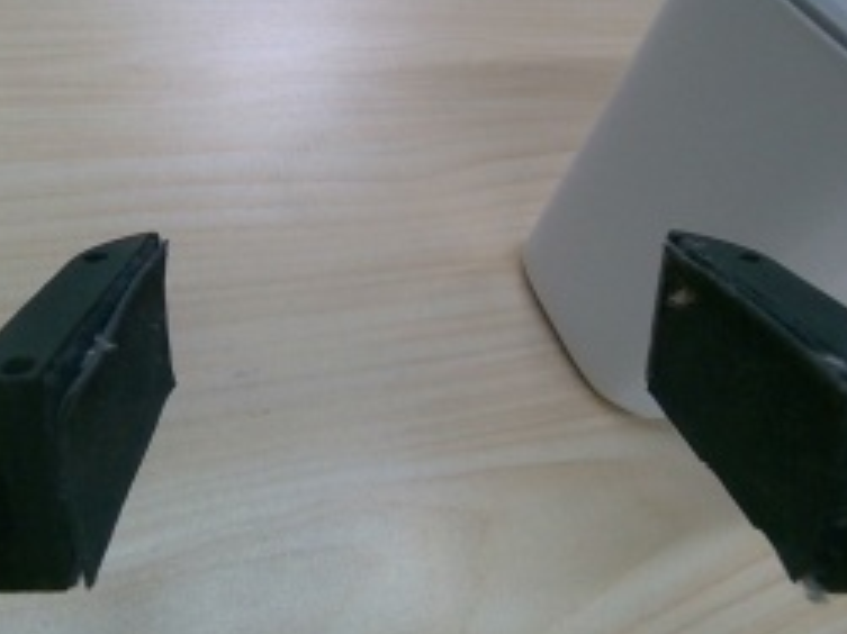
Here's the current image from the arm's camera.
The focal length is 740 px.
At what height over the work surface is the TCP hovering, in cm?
The drop is 7.5 centimetres.
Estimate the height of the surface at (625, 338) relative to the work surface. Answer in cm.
It's 2.5 centimetres up.
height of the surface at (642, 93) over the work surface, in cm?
It's 7.3 centimetres up.
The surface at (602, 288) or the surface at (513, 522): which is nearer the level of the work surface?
It's the surface at (513, 522).
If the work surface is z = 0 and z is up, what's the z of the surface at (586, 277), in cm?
It's 2.6 centimetres up.
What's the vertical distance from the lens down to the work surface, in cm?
It's 16.1 centimetres up.
